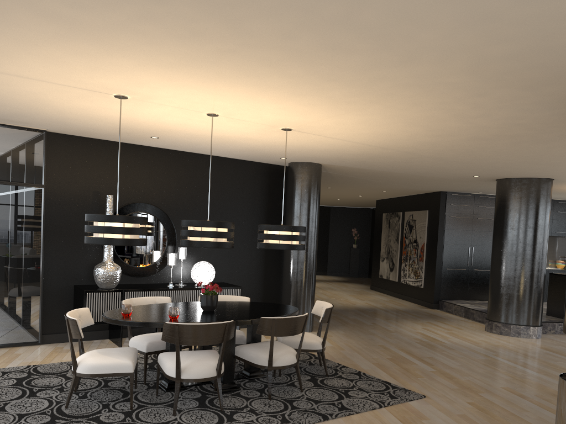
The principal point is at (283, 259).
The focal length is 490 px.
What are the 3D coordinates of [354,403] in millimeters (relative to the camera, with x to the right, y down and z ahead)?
(670, 1372, 4606)

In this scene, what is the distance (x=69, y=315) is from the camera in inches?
166

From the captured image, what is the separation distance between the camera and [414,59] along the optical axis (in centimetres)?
310

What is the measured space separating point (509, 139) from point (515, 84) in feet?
6.66

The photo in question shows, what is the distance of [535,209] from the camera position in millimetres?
8246

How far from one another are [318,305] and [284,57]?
10.8 ft

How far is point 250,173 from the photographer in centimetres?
790

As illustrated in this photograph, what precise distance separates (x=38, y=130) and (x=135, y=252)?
6.47 ft

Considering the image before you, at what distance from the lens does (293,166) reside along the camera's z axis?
7801mm

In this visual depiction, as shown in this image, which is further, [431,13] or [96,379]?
[96,379]

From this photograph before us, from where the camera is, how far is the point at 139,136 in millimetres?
6208

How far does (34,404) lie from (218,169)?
4437 millimetres

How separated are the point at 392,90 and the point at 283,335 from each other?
236 cm

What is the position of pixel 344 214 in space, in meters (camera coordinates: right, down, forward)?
(2.40, -1.74, 19.16)

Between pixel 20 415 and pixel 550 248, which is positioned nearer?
pixel 20 415

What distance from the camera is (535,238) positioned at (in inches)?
325

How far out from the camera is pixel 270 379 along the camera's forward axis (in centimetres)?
463

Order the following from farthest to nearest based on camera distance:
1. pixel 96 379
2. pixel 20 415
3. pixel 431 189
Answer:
pixel 431 189
pixel 96 379
pixel 20 415

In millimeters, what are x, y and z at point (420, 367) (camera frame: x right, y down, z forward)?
(1726, 1362, 6108)

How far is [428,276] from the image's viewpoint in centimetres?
1157

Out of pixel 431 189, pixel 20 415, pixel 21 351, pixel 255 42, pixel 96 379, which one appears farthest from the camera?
pixel 431 189

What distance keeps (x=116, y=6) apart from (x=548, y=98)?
3.17 m

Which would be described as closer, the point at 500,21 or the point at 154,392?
the point at 500,21
